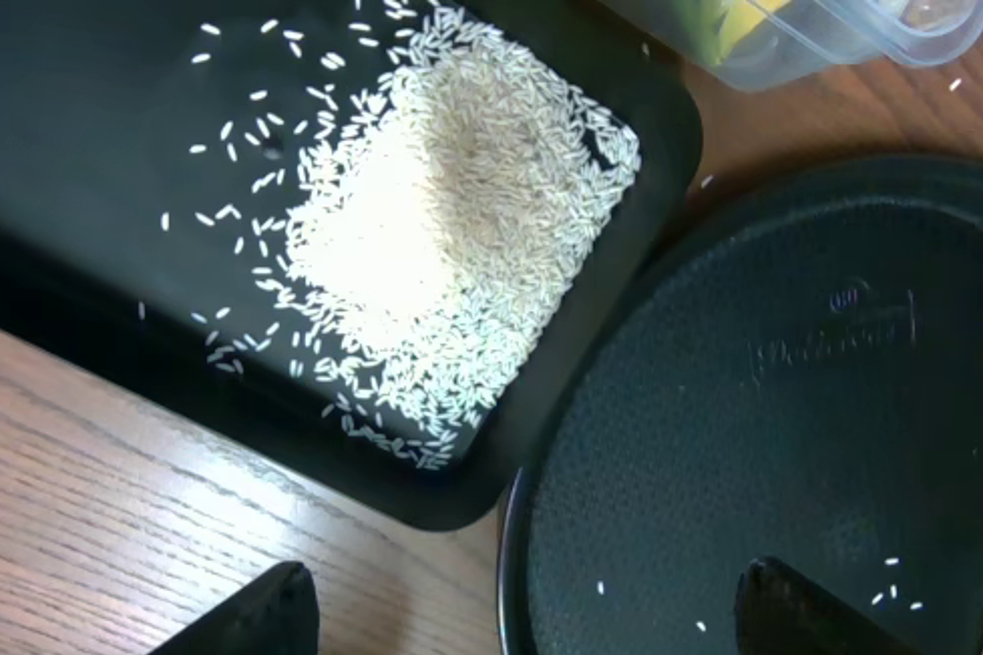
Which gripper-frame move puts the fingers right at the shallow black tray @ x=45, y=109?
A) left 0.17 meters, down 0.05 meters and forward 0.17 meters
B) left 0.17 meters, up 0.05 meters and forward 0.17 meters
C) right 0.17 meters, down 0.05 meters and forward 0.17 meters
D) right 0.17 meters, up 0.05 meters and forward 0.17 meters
B) left 0.17 meters, up 0.05 meters and forward 0.17 meters
